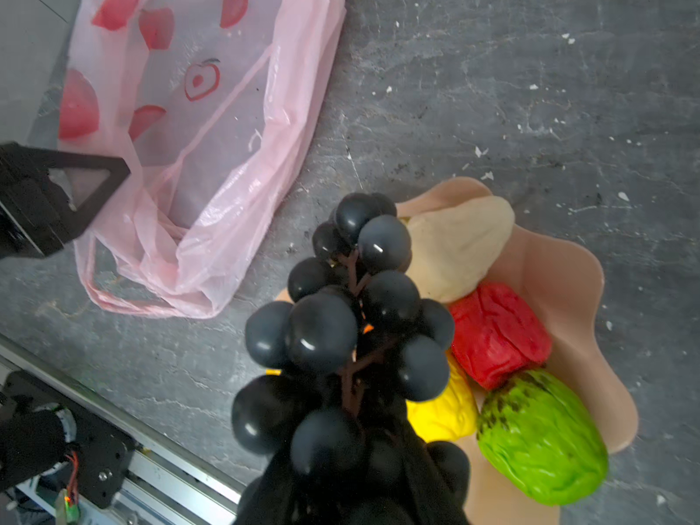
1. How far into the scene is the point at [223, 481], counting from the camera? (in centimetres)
30.4 cm.
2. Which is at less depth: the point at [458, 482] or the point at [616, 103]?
The point at [458, 482].
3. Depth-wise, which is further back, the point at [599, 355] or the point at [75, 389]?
The point at [75, 389].
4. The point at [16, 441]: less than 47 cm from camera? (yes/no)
Yes.
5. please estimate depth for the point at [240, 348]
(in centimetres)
31.6 cm.
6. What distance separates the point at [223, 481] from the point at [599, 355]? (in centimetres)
35.3 cm.
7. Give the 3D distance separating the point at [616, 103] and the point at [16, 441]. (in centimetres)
64.0 cm.
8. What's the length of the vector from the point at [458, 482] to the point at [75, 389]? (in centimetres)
45.9 cm.
